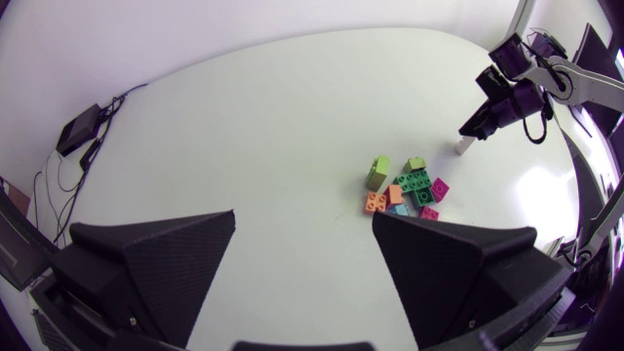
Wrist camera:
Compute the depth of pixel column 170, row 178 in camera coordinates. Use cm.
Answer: About 39.2 cm.
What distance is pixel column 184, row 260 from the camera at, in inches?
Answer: About 2.6 in.
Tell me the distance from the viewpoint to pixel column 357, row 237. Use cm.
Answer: About 32.2 cm.
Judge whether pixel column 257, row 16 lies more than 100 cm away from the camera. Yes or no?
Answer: No.
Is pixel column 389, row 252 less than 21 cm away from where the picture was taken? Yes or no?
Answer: Yes.
